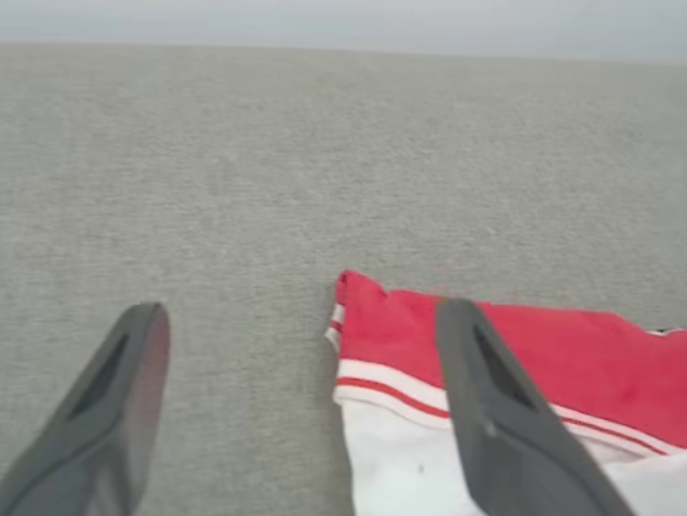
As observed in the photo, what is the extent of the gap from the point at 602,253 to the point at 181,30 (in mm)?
407

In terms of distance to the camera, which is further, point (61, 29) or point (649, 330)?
point (61, 29)

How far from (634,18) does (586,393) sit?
0.511 m

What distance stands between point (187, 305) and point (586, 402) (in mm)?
165

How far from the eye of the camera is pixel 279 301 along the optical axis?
0.294 meters

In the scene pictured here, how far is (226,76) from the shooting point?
0.412 m

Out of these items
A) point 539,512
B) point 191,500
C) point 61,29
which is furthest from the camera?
point 61,29

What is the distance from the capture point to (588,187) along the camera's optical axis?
14.68 inches

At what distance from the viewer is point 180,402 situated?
0.259 meters

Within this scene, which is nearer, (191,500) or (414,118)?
(191,500)

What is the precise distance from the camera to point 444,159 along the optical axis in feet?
1.226

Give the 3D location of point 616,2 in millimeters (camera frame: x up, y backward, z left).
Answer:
(243, -634, -260)

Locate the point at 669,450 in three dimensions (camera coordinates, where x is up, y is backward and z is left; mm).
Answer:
(-71, -259, -121)

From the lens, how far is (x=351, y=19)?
59.7 cm

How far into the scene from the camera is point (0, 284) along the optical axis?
282mm

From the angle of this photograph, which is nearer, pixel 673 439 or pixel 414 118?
pixel 673 439

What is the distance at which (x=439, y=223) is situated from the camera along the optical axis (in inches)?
13.30

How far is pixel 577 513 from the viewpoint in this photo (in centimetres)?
7.0

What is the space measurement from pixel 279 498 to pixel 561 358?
12.5cm

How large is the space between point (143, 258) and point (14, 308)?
57 mm

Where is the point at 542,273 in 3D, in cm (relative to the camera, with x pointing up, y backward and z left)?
(-0.7, -32.3, -9.3)

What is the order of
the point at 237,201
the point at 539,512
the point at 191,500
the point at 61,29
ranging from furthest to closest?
the point at 61,29
the point at 237,201
the point at 191,500
the point at 539,512

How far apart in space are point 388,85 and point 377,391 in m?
0.236
